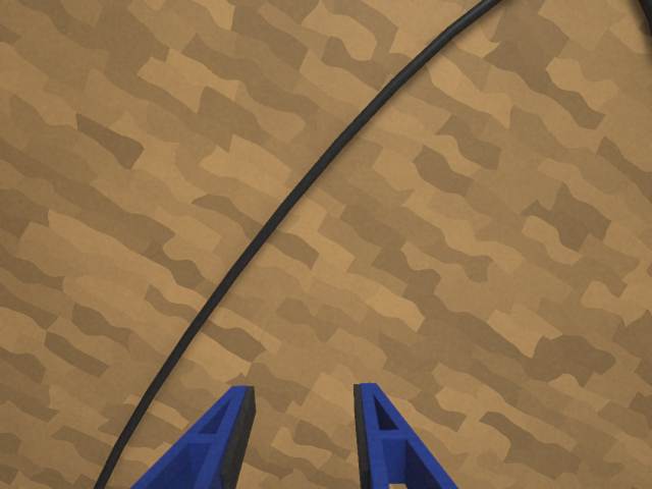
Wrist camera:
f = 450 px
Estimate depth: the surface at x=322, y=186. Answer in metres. 0.20 metres
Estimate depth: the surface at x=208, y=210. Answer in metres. 0.20 metres
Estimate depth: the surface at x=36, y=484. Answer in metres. 0.23 metres
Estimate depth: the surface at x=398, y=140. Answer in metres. 0.19 metres
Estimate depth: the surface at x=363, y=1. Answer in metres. 0.18 metres
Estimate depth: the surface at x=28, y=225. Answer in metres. 0.20 metres
